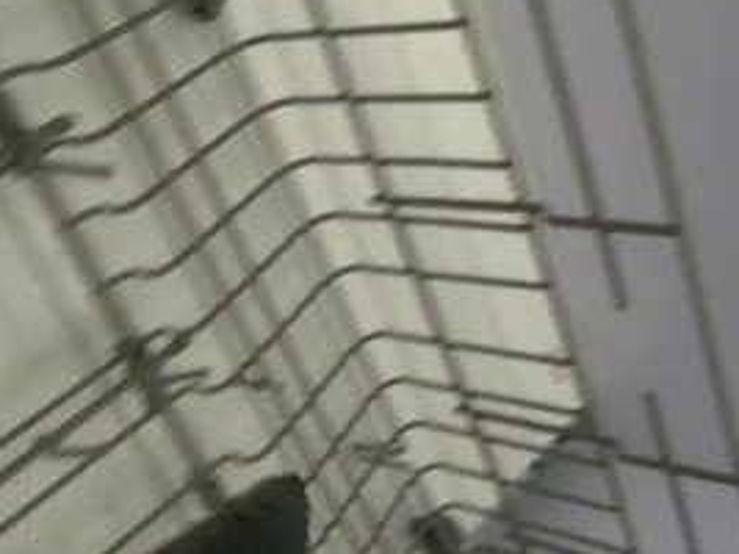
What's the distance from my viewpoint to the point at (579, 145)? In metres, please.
about 0.639 m
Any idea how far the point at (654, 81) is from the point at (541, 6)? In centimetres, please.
about 7.7 cm
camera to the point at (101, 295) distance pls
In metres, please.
about 0.488 m
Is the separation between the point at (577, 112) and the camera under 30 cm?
no
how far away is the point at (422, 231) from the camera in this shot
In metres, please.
about 0.618 m
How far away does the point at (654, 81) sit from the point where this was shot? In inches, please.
about 22.9 in
